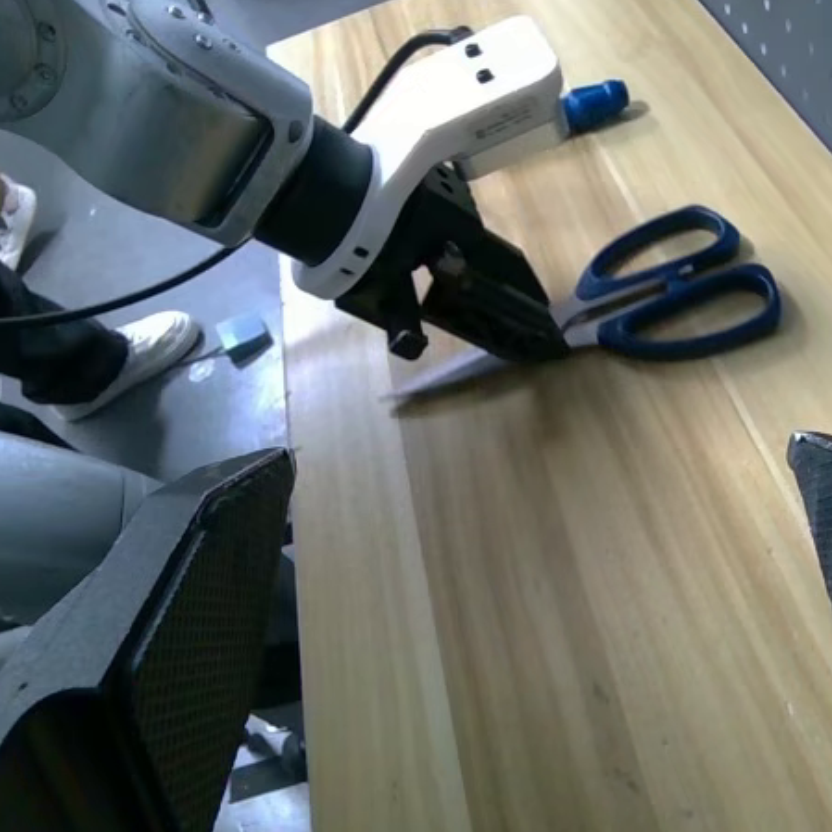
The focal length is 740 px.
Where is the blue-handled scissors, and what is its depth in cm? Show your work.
Location: (608, 308)
Edge pixels: (564, 333), (746, 263)
Apparent size = √((746 − 564)² + (333 − 263)²) = 195 px
True size ≈ 8.5 cm
Depth = focal length × true size ÷ apparent size = 740 × 8.5 ÷ 195 = 32.3 cm
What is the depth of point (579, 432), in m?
0.301
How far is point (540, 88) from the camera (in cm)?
24.4
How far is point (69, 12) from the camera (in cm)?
19.8
